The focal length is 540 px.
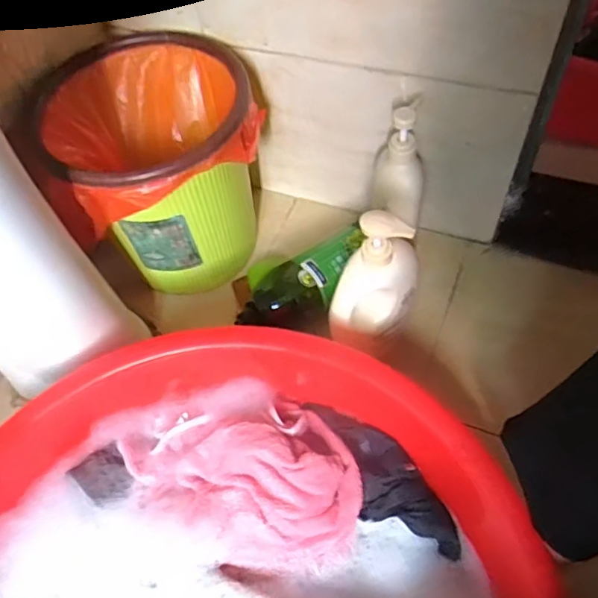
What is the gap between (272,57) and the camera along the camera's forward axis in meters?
0.732

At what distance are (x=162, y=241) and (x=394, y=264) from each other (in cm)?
30.8

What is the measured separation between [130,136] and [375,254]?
0.427m

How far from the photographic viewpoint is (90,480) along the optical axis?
0.594 meters

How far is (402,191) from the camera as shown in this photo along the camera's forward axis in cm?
70.4

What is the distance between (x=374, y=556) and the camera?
0.551m

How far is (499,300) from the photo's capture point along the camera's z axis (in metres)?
0.815

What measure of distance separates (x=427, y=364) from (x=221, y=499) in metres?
0.336

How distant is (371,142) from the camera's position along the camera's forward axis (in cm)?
77.7

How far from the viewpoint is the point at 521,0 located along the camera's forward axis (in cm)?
55.4

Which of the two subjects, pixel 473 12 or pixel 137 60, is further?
pixel 137 60

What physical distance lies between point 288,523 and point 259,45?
0.592 metres

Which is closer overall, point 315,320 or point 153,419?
point 153,419

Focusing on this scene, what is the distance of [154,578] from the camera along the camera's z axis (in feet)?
1.795

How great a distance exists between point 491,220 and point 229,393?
1.535 ft

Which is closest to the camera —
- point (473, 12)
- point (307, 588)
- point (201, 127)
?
point (307, 588)

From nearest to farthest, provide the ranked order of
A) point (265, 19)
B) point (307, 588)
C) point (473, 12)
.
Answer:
point (307, 588)
point (473, 12)
point (265, 19)

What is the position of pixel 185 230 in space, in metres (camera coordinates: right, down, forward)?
(-0.149, -0.090, 0.713)

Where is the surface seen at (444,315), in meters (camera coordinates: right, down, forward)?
(0.211, 0.024, 0.792)

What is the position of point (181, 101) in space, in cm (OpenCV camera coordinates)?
(-16.4, -27.6, 75.9)

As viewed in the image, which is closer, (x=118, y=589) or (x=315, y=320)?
(x=118, y=589)

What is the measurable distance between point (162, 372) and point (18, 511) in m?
0.203

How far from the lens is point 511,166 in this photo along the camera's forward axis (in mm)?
719
